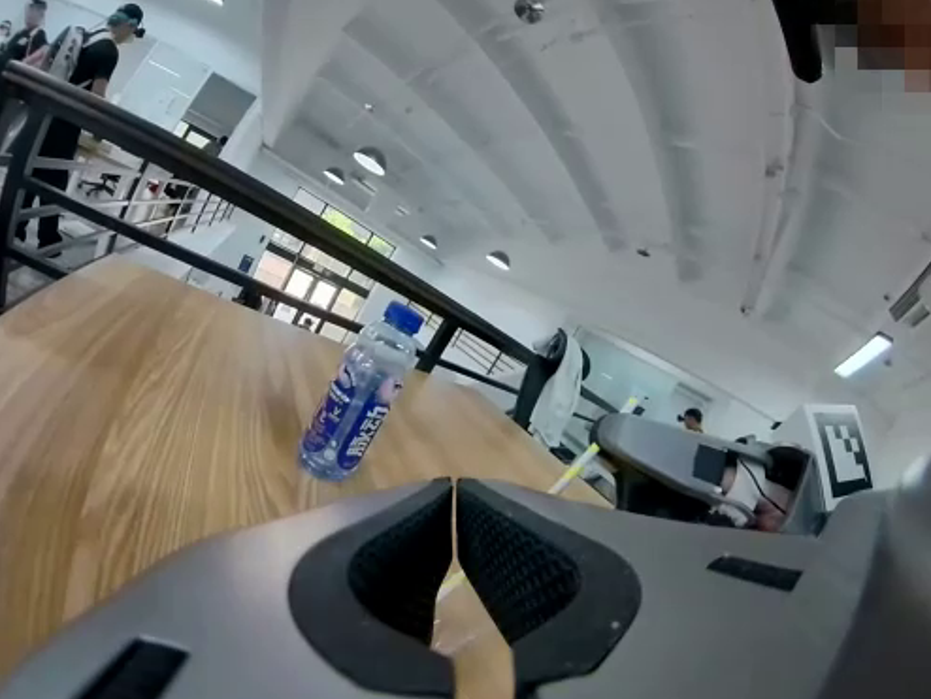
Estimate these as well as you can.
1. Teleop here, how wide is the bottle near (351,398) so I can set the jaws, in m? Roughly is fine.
0.06 m or so.
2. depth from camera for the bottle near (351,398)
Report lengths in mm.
The depth is 266 mm.
